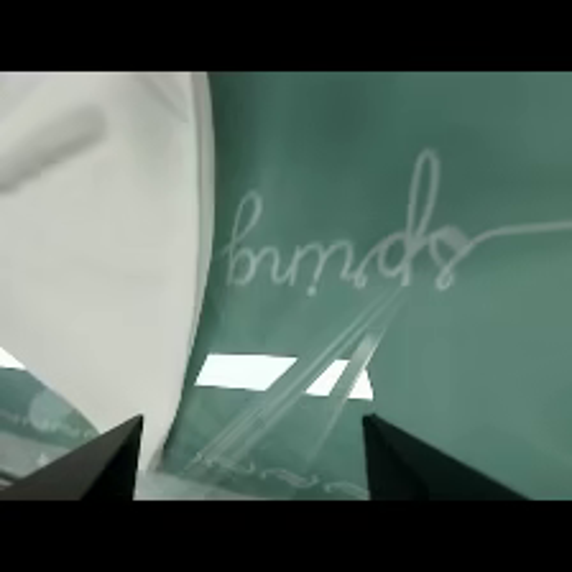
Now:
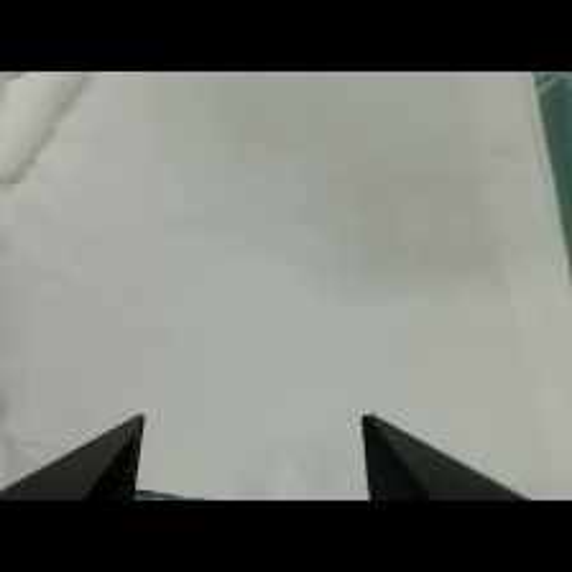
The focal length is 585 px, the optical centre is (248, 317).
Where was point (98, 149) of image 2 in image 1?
out of view
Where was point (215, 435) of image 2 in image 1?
[129, 273]
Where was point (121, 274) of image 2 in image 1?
out of view
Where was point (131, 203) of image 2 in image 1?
out of view
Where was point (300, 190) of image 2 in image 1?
out of view
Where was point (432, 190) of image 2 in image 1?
out of view
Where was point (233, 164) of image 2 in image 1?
out of view
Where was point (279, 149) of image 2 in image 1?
out of view
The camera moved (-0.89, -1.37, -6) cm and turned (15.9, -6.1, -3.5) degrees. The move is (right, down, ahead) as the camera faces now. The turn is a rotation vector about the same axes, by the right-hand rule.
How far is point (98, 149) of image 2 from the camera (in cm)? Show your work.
In image 1: out of view, so can't triangulate
Depth by eye ≈ 33.9 cm
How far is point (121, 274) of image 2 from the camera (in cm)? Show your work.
In image 1: out of view, so can't triangulate
Depth by eye ≈ 35.7 cm
